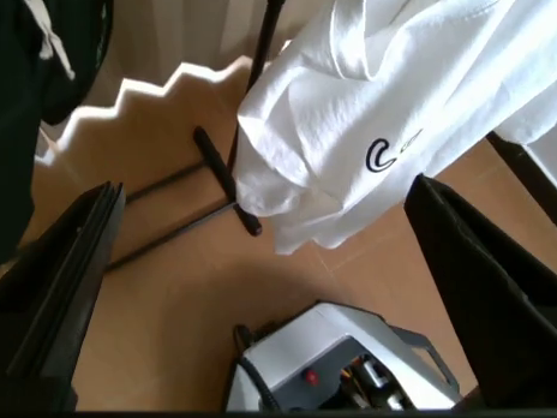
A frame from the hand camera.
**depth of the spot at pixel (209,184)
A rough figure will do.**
About 121 centimetres.

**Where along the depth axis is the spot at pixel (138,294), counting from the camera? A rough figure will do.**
About 106 centimetres.

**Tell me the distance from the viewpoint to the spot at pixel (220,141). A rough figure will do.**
About 124 centimetres.

